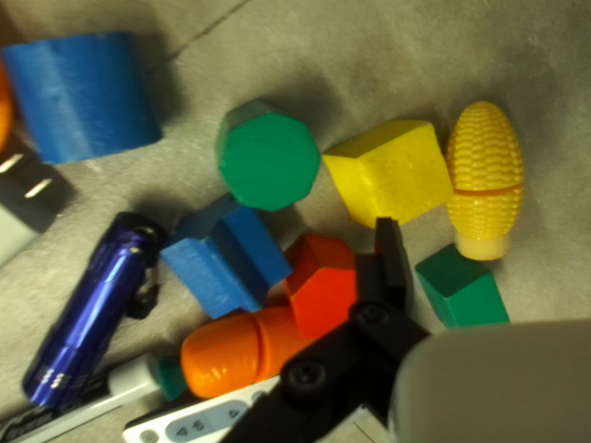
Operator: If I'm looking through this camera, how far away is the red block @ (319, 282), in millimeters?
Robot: ~189 mm.
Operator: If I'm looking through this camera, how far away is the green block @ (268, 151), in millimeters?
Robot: ~163 mm.
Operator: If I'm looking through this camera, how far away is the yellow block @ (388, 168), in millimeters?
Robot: ~193 mm.
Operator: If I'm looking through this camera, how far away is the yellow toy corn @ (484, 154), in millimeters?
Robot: ~199 mm.
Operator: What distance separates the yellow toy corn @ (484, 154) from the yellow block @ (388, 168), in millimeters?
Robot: ~45 mm.
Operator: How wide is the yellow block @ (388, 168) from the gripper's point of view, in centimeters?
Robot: ~5.1 cm.
